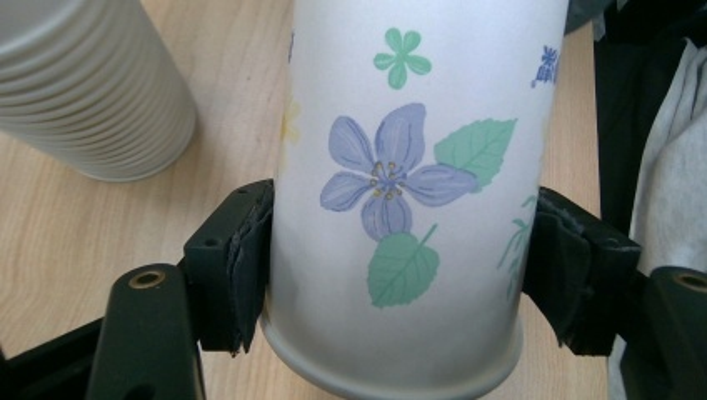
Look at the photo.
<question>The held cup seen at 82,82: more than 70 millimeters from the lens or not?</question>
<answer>yes</answer>
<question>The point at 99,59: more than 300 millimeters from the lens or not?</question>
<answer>no</answer>
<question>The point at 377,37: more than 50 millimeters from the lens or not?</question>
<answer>yes</answer>
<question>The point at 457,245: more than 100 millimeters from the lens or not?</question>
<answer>no</answer>
